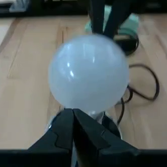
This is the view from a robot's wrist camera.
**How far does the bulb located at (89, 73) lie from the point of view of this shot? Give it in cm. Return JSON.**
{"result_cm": 12.0}

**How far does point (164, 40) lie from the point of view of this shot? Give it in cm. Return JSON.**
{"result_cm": 39.9}

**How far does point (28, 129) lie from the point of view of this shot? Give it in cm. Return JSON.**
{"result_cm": 22.5}

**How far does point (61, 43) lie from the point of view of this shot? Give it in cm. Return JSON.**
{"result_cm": 37.4}

